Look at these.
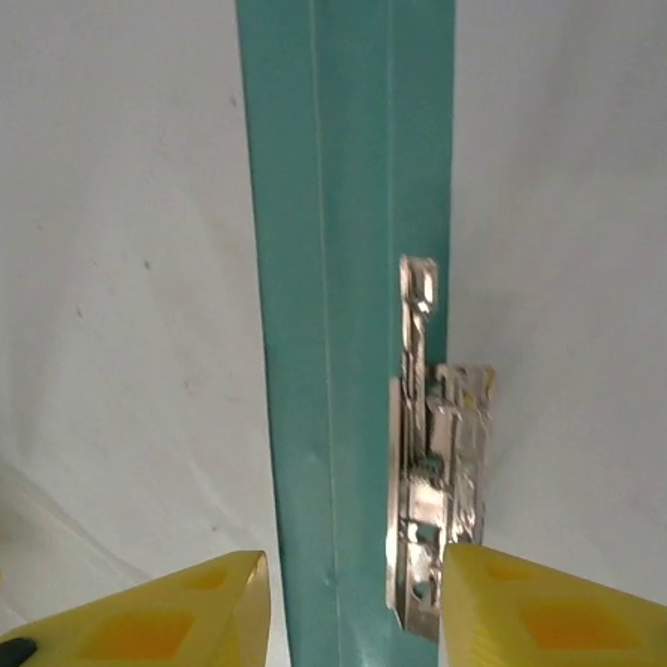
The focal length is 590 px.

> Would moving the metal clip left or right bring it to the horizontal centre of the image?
left
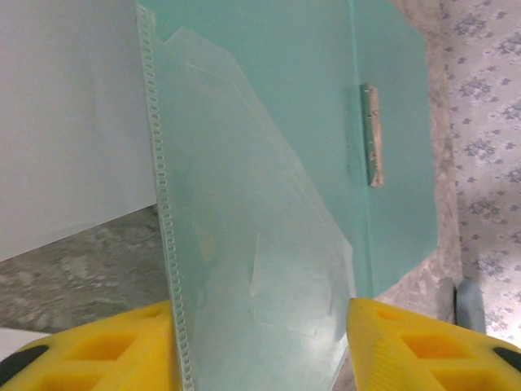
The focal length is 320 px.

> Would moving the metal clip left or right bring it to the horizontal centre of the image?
left
